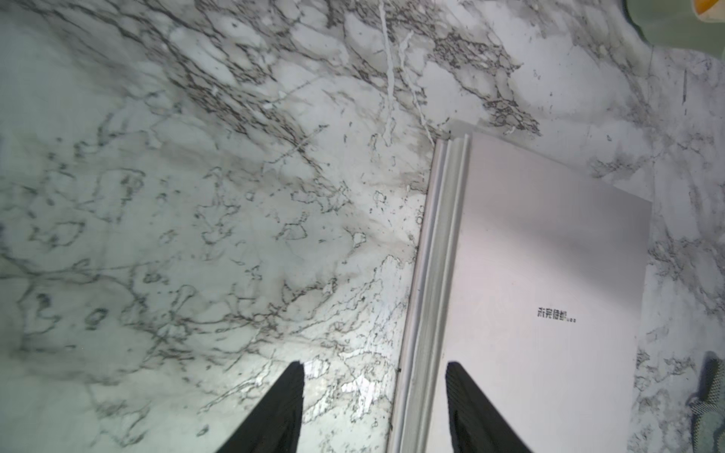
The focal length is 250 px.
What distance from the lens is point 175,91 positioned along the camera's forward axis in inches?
4.69

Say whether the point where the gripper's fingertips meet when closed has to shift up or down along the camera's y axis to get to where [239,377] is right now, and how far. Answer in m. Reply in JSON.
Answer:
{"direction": "down", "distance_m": 0.020}

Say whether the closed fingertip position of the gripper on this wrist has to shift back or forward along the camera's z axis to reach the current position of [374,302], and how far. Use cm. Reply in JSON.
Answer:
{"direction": "forward", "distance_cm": 6.3}

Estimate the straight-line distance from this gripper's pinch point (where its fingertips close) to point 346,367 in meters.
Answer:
0.064

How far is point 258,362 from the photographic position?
0.437 feet

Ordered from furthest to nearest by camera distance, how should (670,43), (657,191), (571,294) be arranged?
(657,191) > (670,43) > (571,294)

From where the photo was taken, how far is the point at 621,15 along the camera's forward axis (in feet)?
0.884

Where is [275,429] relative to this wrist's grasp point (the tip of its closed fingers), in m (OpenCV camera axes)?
(-0.026, 0.000, -0.027)

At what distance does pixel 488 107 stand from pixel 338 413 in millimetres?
225

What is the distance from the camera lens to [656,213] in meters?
0.304

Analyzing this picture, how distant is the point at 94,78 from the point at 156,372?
12.4 cm

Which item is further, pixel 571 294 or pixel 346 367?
pixel 571 294

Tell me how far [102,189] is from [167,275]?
43mm

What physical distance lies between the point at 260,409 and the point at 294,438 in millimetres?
24

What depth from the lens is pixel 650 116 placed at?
11.68 inches

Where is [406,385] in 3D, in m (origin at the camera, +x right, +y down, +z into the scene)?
(0.022, 0.092, 0.161)

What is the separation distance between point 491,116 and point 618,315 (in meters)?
0.175

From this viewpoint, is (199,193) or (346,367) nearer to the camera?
(199,193)

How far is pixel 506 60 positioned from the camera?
8.01 inches

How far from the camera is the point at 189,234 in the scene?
12.1 cm

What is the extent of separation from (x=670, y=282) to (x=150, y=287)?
526mm

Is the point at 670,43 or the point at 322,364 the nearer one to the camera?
the point at 322,364

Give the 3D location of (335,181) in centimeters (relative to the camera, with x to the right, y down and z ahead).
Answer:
(-2.1, -2.7, 14.9)

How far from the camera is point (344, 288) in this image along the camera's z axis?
151 mm

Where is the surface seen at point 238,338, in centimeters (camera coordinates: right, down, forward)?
(-6.8, 5.2, 13.0)

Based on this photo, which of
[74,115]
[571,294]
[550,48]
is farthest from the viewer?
[550,48]

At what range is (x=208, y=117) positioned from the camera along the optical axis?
124 mm
